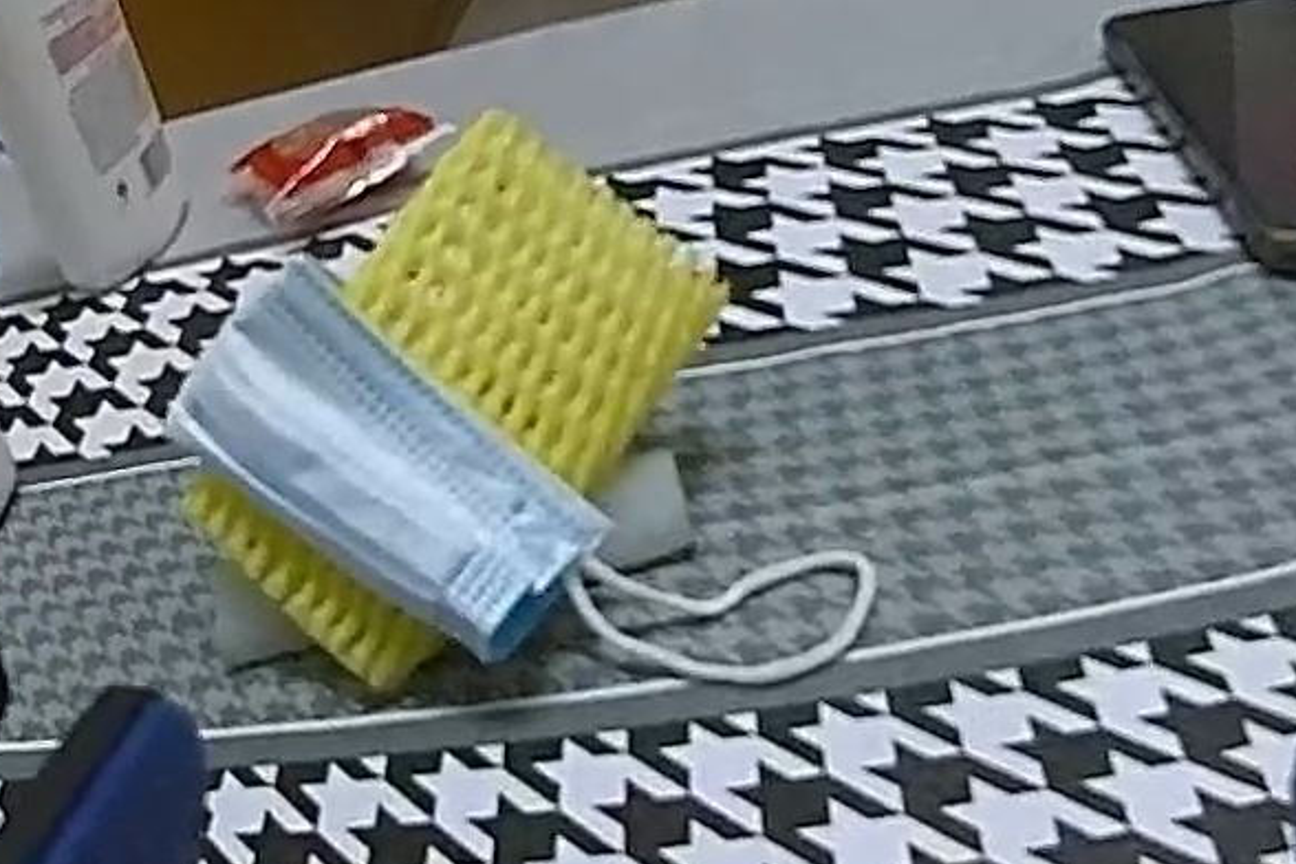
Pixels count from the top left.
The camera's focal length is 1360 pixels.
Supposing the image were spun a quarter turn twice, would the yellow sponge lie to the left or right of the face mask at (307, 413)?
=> left
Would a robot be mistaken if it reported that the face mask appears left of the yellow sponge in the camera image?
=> no
